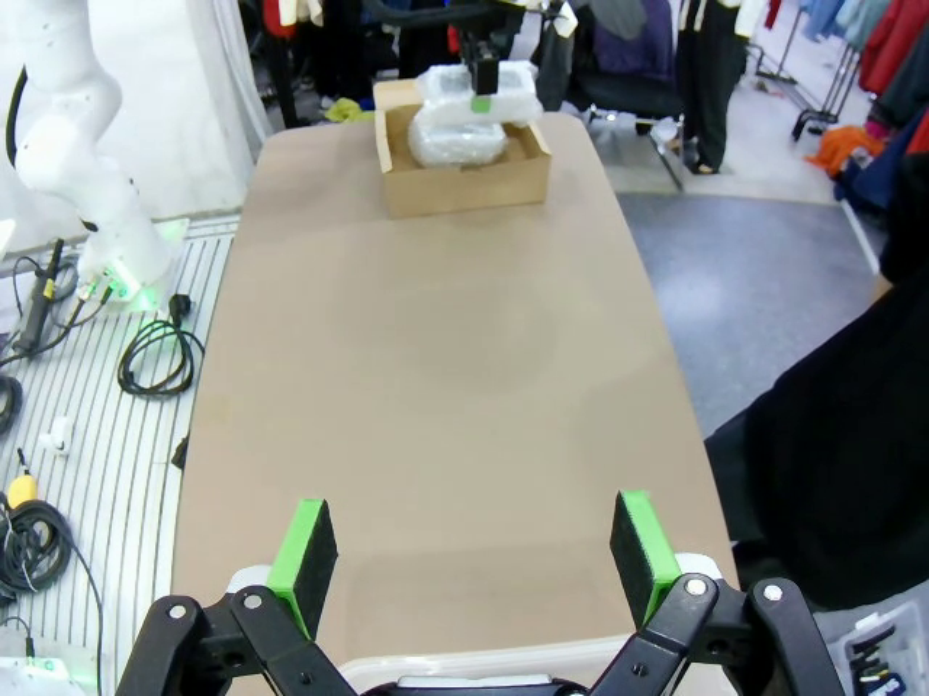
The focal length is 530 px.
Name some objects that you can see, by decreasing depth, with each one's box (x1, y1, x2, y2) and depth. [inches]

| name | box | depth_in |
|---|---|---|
| clothes rack | [749, 9, 861, 141] | 107.3 |
| orange cloth | [804, 126, 885, 178] | 97.4 |
| black office chair | [566, 7, 684, 191] | 76.6 |
| black pants | [676, 0, 746, 170] | 71.3 |
| cardboard box | [376, 96, 550, 218] | 28.6 |
| clear plastic package | [408, 61, 543, 167] | 26.3 |

